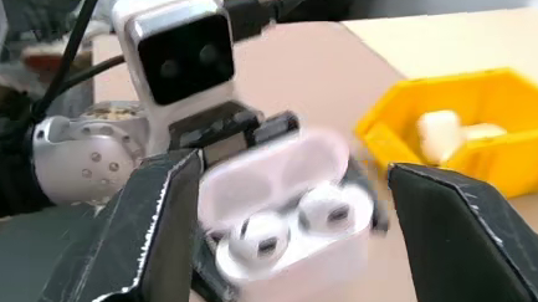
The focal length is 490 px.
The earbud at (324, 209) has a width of 2.0 centimeters.
